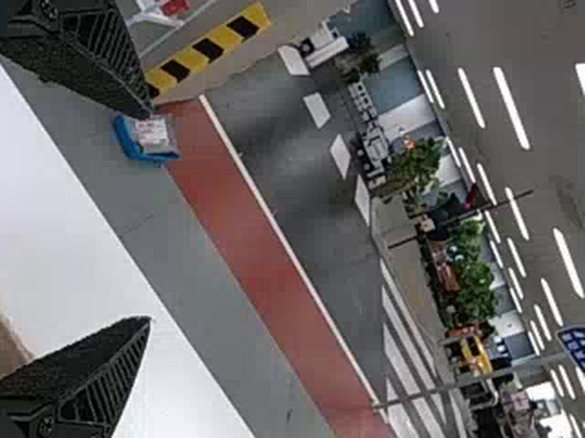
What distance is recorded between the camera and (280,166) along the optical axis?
3776 millimetres

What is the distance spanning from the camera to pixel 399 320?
5.640 m

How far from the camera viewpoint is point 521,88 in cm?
485.6

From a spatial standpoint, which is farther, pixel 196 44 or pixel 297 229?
pixel 297 229

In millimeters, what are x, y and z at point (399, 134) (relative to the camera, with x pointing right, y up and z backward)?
(2904, 2305, -10614)

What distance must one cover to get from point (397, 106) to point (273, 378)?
32.015 ft

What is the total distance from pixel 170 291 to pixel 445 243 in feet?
36.506

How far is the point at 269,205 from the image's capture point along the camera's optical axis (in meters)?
3.130

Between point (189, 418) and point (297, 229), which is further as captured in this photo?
point (297, 229)

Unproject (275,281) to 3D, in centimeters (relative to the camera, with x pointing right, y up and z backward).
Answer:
(-11.1, -41.3, -260.5)

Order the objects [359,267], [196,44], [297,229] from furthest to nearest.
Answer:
1. [359,267]
2. [297,229]
3. [196,44]

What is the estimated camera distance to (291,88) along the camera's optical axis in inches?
227.97

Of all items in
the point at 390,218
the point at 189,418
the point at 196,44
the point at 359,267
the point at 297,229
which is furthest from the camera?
the point at 390,218

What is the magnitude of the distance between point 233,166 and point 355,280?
2.285 metres

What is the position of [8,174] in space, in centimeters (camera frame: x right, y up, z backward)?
(-22.8, 3.6, -32.3)

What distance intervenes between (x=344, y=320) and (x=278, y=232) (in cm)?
111.6

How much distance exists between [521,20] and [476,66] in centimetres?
258.7

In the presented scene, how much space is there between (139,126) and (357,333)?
275.0 cm

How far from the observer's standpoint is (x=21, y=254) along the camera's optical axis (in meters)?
0.306

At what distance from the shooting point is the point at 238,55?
6.801 ft

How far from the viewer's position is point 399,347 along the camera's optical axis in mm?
4987

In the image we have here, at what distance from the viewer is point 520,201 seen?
751.0cm
